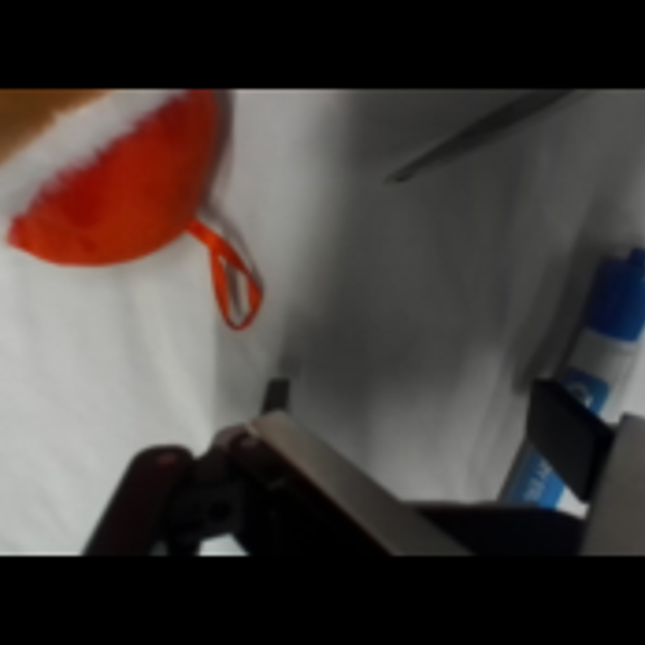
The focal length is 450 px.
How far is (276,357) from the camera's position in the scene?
173mm

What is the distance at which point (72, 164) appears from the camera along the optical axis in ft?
0.343

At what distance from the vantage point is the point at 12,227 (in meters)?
0.129

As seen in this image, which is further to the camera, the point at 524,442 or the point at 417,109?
the point at 524,442

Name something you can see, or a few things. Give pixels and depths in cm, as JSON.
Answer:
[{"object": "blue pen", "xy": [617, 324], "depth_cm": 15.2}]

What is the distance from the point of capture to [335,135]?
0.146 meters

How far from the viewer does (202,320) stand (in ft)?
0.557

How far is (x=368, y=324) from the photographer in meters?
0.167

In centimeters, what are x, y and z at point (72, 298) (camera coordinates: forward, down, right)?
(17.0, -0.9, -9.5)

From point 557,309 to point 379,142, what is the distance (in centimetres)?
8.6

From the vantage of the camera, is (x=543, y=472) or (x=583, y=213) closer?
(x=583, y=213)

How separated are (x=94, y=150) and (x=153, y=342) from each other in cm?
8.6

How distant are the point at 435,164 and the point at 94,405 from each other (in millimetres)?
162

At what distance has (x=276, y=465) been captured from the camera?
98 mm

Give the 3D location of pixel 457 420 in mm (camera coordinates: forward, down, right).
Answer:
(178, 39, 54)

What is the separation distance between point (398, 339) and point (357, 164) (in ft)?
0.210

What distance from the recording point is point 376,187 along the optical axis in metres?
0.151

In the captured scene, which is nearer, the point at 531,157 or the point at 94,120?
the point at 94,120
